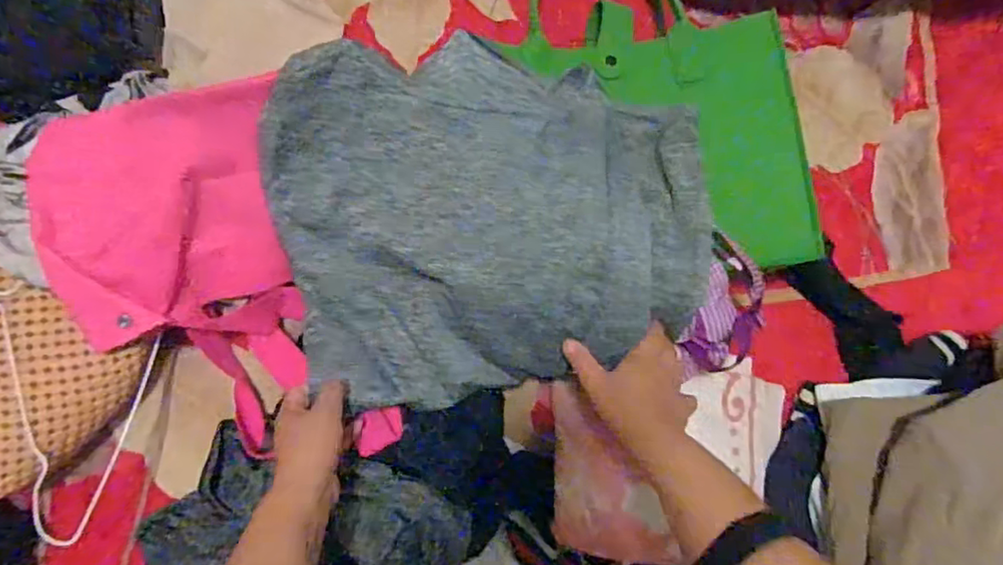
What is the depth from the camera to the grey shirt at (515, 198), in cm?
56.4
